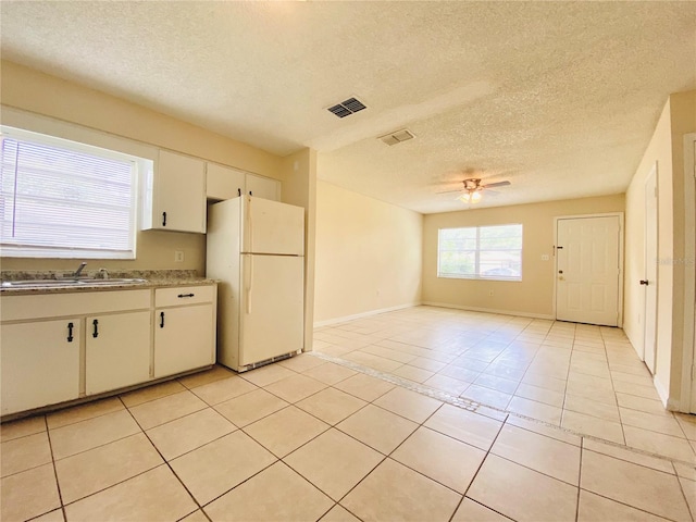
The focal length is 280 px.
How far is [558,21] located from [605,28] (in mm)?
310

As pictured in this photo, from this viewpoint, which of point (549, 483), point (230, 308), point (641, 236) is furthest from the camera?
point (641, 236)

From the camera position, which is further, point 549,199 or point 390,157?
point 549,199

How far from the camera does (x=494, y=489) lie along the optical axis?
4.63 ft

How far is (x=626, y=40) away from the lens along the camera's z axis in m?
1.77

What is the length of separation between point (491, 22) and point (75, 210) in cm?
350

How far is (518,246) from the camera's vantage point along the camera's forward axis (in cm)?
633

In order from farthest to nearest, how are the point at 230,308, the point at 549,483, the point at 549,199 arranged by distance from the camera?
the point at 549,199, the point at 230,308, the point at 549,483

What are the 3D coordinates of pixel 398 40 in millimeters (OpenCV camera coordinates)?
(327, -1424, 1835)

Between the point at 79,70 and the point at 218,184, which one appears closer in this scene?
the point at 79,70

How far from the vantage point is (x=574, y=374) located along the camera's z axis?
292 centimetres

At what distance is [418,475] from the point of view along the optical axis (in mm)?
1495

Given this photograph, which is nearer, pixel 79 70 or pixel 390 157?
pixel 79 70

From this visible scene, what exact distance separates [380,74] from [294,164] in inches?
71.5

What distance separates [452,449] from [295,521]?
100 cm

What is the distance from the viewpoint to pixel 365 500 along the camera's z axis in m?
1.33

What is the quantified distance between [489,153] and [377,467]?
3.64 metres

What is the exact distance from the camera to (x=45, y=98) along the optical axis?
225 cm

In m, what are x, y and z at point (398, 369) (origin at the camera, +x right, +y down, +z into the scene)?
(0.53, 1.14, 2.99)

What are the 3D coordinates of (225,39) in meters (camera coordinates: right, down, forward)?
(-0.80, -1.45, 1.86)

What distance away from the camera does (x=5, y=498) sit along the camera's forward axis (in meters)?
1.30

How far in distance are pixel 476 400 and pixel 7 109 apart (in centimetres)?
427

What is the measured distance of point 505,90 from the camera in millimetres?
2334
